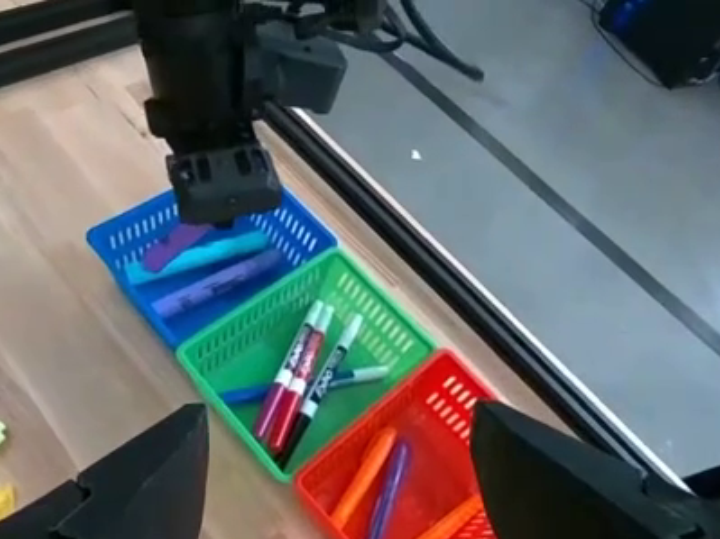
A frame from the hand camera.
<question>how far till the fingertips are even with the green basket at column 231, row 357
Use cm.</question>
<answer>Approx. 31 cm</answer>
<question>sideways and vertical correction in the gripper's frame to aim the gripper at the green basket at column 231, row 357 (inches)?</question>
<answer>2 in left, then 5 in down</answer>
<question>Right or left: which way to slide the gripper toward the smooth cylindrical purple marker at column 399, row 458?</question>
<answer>Right</answer>
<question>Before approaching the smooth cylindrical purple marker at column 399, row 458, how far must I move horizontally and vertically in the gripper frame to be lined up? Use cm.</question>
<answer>7 cm right, then 18 cm down</answer>
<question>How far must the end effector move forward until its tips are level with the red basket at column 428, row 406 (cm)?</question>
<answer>Approx. 30 cm</answer>
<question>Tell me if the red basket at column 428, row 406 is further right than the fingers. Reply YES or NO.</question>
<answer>YES</answer>
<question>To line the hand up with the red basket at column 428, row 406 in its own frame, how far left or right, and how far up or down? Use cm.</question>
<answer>9 cm right, then 16 cm down</answer>
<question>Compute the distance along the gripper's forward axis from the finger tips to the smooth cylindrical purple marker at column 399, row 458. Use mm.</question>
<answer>Approx. 266 mm</answer>
